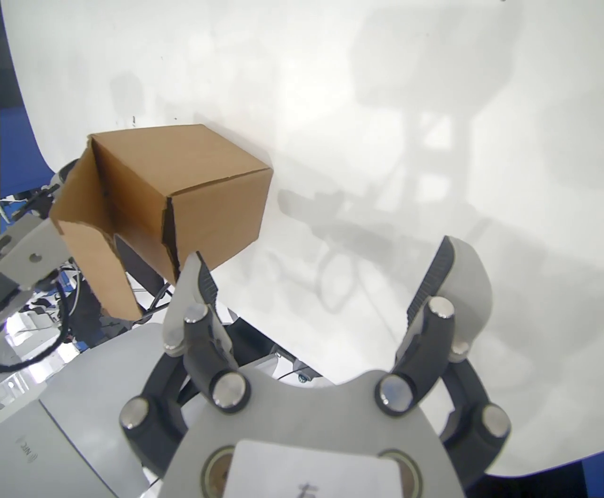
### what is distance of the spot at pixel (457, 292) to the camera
About 0.074 m

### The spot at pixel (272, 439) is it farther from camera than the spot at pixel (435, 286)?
No

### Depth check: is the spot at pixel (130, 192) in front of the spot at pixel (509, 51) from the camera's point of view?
No

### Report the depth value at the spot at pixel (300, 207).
About 0.169 m

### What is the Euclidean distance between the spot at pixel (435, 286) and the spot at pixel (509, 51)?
About 0.099 m

